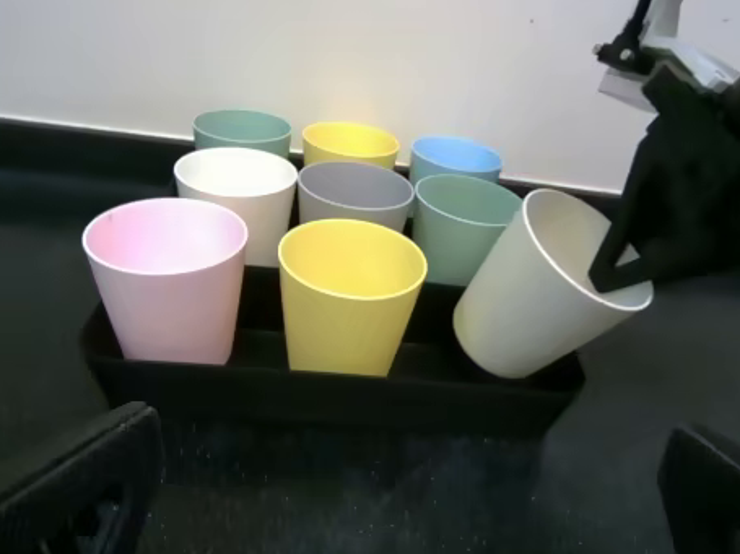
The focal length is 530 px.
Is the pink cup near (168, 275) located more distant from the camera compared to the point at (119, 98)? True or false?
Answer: False.
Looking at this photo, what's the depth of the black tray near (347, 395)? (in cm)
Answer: 26.6 cm.
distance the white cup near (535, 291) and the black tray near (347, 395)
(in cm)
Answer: 10.6 cm.
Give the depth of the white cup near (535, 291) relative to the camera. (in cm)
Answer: 24.4 cm.
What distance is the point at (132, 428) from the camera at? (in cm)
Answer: 9.2 cm.
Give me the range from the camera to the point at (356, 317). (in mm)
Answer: 241 mm.
